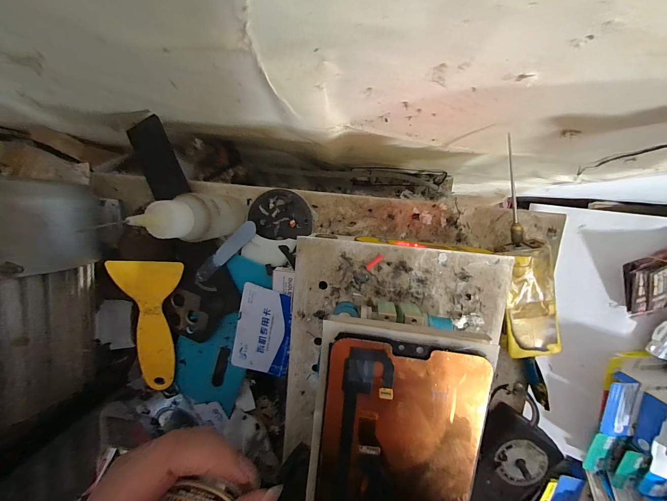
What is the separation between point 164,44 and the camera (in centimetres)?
14.9

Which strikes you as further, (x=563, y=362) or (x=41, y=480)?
(x=563, y=362)

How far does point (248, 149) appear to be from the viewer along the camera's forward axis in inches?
13.70

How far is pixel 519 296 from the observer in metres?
0.222

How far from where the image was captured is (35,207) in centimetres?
18.4

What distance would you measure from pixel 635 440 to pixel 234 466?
2.806ft

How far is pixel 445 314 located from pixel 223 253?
18.7cm

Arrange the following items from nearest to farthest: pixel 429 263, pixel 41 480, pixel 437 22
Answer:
pixel 437 22
pixel 429 263
pixel 41 480

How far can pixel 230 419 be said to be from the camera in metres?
0.285

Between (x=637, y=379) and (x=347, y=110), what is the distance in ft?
2.702

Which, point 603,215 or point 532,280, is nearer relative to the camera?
point 532,280

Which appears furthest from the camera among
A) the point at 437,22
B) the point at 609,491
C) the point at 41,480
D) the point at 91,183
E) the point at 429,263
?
the point at 609,491

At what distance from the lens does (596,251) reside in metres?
0.631

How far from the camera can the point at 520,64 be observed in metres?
0.136

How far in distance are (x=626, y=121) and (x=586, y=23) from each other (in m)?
0.121

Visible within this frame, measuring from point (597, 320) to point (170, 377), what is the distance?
855mm

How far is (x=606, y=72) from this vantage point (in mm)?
133

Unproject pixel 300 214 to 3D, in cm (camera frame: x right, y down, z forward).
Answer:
(-2.9, -3.2, 25.2)

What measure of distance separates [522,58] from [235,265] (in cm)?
23.7

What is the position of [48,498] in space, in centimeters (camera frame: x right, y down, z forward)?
(-20.9, 18.2, 21.0)

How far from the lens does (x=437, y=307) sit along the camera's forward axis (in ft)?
0.591

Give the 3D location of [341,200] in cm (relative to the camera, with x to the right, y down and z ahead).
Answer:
(0.7, -4.5, 25.3)

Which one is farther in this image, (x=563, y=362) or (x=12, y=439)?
(x=563, y=362)
